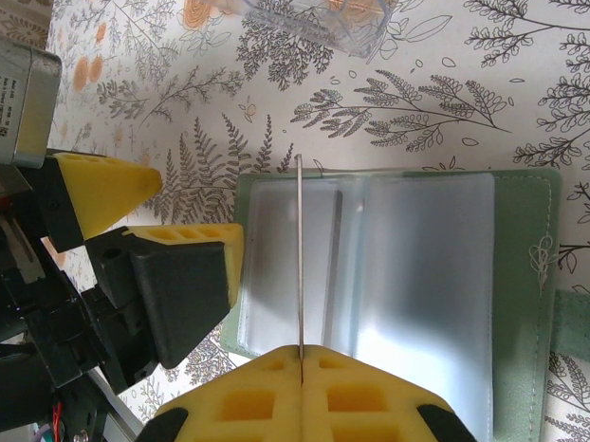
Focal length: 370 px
**Question:** What's the z-distance of pixel (170, 235) from the camera?
**Answer:** Depth: 6.0 inches.

**Question:** Which is nearer to us in this shot, pixel (222, 138) or pixel (301, 369)?
**Answer:** Pixel (301, 369) is nearer the lens.

**Question:** Estimate how far pixel (222, 138) lies from pixel (439, 232) in the physical scene.
**Answer:** It's about 6.2 inches.

**Question:** How much distance lies between pixel (301, 369) and pixel (92, 175), point to point?
**Answer:** About 7.8 inches apart.

**Question:** What's the distance to pixel (340, 280) from the camera position?
**Answer:** I'd estimate 7.1 inches.

